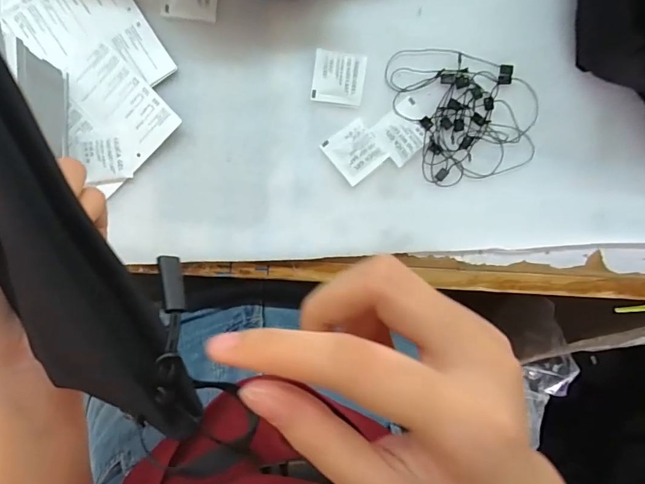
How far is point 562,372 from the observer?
53.4 centimetres

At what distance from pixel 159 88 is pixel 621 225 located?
0.397m

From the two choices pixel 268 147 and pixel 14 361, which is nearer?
pixel 14 361

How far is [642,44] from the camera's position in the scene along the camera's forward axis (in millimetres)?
334

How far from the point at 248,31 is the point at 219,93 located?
54 mm

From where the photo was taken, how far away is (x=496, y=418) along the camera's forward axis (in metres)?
0.124

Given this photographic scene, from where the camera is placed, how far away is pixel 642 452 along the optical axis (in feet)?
2.868

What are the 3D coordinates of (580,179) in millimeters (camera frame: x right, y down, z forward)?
(212, -52, 379)

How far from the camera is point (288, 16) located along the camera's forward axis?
0.332 m

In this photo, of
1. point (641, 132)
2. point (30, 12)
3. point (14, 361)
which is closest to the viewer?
point (14, 361)

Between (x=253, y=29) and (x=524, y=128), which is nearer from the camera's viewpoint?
(x=253, y=29)

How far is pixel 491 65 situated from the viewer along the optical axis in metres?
0.362

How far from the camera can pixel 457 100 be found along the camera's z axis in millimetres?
357

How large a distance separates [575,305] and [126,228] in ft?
1.718

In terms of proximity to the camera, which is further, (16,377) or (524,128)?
(524,128)

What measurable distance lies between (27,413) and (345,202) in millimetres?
254

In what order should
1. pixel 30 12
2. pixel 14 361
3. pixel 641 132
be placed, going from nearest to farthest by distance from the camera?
pixel 14 361 < pixel 30 12 < pixel 641 132

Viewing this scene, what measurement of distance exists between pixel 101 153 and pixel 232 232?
0.118 meters

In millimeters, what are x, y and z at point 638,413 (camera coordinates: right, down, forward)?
(591, 326, 869)

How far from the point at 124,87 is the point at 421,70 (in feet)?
0.773

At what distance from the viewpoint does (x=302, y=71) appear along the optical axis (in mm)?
337

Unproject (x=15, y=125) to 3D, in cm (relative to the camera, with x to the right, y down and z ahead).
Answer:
(-9.7, -3.7, 12.3)

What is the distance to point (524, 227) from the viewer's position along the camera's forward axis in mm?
374
